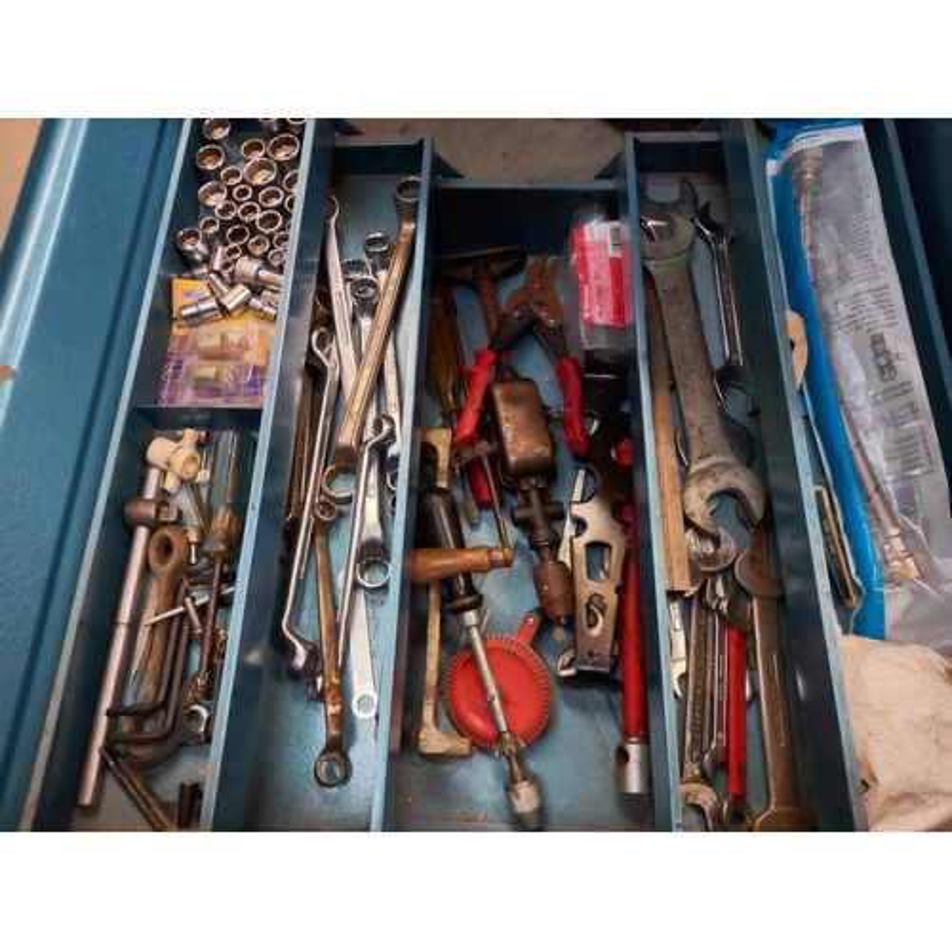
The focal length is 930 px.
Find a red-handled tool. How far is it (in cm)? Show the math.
Location: (631, 661)
Edge pixels: (627, 440), (634, 791)
Size in pixels = √((634 - 627)² + (791 - 440)²) = 351 px
Physical size ≈ 24.8 cm
Depth = focal length × physical size / size in pixels = 930 × 24.8 / 351 = 65.7 cm
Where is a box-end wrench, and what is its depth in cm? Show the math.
Location: (305, 526)
Edge pixels: (294, 678), (328, 332)
Size in pixels = √((328 - 294)² + (678 - 332)²) = 348 px
Physical size ≈ 24.8 cm
Depth = focal length × physical size / size in pixels = 930 × 24.8 / 348 = 66.3 cm
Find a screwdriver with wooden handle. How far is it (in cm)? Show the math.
Location: (454, 389)
Edge pixels: (435, 290), (476, 522)
Size in pixels = √((476 - 435)² + (522 - 290)²) = 236 px
Physical size ≈ 19.8 cm
Depth = focal length × physical size / size in pixels = 930 × 19.8 / 236 = 78.0 cm
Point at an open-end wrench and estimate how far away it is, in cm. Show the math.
Location: (695, 381)
Edge pixels: (665, 210), (718, 537)
Size in pixels = √((718 - 665)² + (537 - 210)²) = 331 px
Physical size ≈ 26.2 cm
Depth = focal length × physical size / size in pixels = 930 × 26.2 / 331 = 73.6 cm
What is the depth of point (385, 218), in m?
0.827
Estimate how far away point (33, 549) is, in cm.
62.3
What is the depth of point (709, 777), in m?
0.641
